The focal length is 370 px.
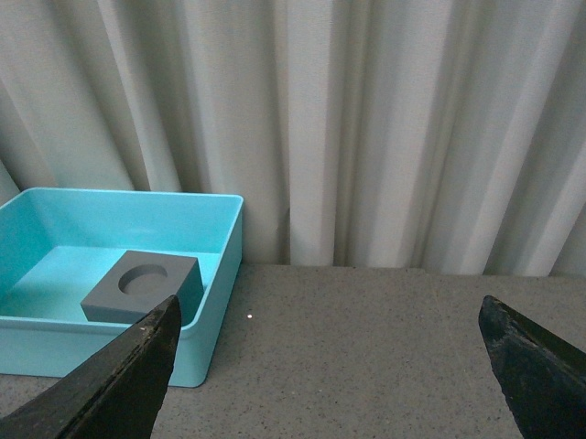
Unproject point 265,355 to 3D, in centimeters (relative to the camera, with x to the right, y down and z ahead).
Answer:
(-3.2, 14.9, 41.0)

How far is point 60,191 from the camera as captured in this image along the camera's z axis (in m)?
0.522

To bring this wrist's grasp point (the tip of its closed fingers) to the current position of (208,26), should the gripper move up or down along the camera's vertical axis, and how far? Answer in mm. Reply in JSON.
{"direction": "up", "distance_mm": 233}

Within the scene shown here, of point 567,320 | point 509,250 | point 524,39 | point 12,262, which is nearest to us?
point 524,39

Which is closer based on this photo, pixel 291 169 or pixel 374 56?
pixel 374 56

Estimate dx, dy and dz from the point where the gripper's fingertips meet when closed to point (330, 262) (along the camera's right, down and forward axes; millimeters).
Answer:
(48, 38, 463)

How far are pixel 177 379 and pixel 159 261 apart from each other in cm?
13.1

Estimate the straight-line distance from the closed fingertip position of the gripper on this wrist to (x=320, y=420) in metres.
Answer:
0.298

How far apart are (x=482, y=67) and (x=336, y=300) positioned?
339 mm

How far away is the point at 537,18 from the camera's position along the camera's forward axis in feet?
1.191

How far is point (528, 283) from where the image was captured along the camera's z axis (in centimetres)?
51.7

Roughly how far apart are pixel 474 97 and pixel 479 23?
0.083 metres

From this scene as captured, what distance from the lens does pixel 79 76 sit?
1.400 ft

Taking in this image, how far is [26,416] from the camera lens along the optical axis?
0.202 feet

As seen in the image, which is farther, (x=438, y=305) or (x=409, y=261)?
(x=409, y=261)

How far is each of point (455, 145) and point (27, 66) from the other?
53.3cm

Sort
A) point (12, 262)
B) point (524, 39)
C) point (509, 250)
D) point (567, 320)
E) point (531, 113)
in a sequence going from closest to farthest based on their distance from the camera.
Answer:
point (524, 39) → point (531, 113) → point (567, 320) → point (12, 262) → point (509, 250)

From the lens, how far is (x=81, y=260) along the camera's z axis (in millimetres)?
549

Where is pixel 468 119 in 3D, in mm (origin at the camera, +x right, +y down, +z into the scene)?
(226, -135, 468)

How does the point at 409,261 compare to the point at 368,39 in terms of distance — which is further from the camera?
the point at 409,261

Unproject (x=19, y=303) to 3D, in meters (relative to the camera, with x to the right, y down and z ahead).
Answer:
(-0.361, 0.104, 0.475)

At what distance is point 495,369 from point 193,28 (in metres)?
0.422

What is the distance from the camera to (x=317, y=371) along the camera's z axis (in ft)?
1.287

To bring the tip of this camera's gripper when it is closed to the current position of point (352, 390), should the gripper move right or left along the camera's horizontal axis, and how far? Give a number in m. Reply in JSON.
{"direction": "right", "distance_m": 0.052}

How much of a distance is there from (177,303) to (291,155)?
15.32 inches

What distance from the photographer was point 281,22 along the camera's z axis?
41.2 cm

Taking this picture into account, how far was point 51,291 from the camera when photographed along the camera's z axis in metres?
0.492
